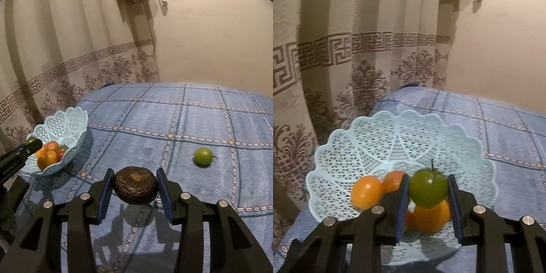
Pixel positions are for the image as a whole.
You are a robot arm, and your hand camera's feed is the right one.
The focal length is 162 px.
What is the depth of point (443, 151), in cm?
24.2
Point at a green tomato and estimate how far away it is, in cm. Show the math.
Pixel: (428, 188)
Edges: (411, 200), (444, 174)
Size in the image = √((444 − 411)² + (200 − 174)²) = 42 px
True size ≈ 2.9 cm
Distance from the camera = focal length × true size / size in the image = 162 × 2.9 / 42 = 11.2 cm
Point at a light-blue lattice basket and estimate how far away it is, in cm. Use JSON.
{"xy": [387, 137], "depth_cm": 25.1}
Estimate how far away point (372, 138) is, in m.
0.24
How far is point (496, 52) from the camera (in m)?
0.90
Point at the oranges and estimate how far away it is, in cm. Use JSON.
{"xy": [366, 191], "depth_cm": 16.2}
